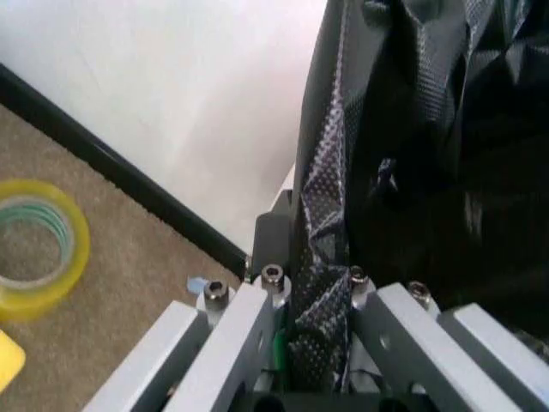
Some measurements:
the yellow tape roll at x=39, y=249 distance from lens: 35 centimetres
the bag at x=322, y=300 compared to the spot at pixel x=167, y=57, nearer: the bag at x=322, y=300
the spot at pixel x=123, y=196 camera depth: 45 centimetres
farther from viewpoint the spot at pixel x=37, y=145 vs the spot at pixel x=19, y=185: the spot at pixel x=37, y=145
